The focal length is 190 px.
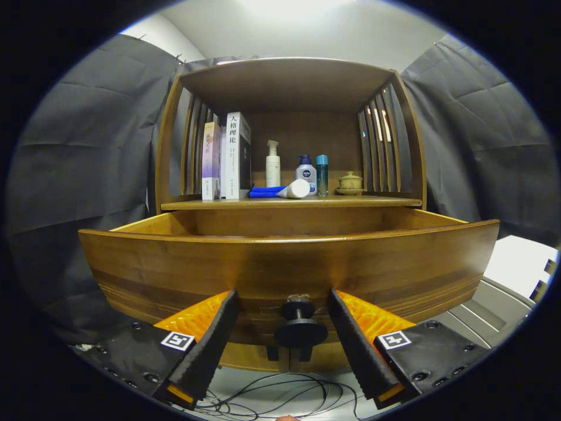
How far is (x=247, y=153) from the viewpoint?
54.6 centimetres

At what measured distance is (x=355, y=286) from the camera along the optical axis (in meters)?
0.139

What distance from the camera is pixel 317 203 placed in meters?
0.324

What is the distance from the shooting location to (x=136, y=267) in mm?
143

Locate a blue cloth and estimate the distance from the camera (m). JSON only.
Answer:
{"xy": [264, 190], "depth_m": 0.499}

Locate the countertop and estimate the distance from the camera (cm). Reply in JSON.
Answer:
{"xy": [290, 203], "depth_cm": 32.5}

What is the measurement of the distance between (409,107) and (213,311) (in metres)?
0.526

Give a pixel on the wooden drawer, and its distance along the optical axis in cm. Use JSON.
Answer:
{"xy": [287, 263], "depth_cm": 13.6}

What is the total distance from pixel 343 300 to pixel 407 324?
54 mm

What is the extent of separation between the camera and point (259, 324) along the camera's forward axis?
14.6 cm

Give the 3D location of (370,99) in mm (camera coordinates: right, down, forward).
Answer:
(289, -424, 477)

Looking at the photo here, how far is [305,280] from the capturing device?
5.44 inches

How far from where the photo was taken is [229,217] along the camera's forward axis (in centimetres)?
42.0

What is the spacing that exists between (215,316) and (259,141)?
0.665 m

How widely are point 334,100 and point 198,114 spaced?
0.435 m

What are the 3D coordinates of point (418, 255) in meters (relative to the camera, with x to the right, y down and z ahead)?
(0.123, 0.044, 0.134)

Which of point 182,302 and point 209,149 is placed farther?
point 209,149

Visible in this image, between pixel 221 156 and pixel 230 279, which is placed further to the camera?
pixel 221 156

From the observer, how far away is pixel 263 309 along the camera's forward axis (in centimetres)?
14.3

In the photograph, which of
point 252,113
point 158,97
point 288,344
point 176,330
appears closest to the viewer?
point 176,330
